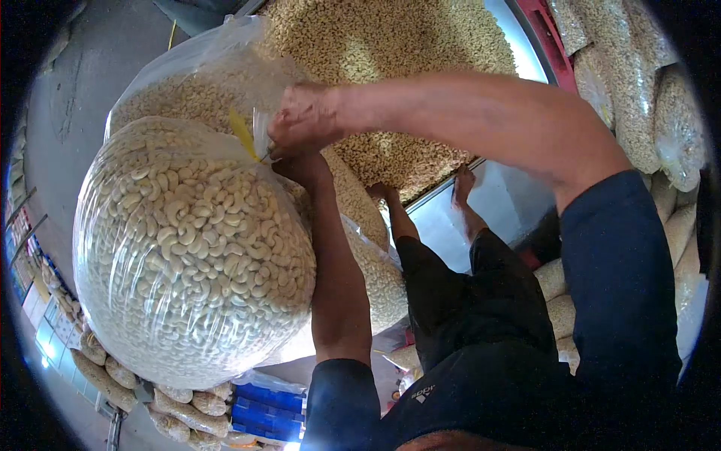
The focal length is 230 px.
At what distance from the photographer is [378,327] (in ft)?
1.980

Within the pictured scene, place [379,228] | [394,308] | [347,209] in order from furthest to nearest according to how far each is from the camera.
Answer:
[379,228] > [347,209] > [394,308]

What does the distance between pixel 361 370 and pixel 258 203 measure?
237 mm

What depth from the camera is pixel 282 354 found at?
729mm

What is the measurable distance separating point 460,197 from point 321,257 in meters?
0.902

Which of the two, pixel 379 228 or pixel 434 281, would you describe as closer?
pixel 434 281

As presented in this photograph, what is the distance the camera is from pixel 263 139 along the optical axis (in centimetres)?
30.0

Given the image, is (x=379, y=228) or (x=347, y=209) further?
(x=379, y=228)

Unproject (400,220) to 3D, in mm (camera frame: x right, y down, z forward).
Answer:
(137, -2, 828)

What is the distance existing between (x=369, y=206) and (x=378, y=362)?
1.965 metres

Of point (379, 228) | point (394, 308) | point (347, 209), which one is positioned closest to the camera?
point (394, 308)

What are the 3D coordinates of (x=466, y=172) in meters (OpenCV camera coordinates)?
(0.499, -0.235, 1.014)

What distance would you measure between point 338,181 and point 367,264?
277 mm

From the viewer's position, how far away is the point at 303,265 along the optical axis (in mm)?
276

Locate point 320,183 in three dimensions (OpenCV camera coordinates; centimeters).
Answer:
(-6.4, -5.8, 35.0)

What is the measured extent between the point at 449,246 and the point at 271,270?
3.709 feet

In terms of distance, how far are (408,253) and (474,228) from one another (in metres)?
0.289

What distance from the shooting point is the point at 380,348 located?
2.108m

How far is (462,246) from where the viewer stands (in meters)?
1.194

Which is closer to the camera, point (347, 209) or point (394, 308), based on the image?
point (394, 308)

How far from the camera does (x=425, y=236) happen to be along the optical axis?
46.56 inches

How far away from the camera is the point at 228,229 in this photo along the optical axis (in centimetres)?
20.4

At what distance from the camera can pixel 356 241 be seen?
19.39 inches
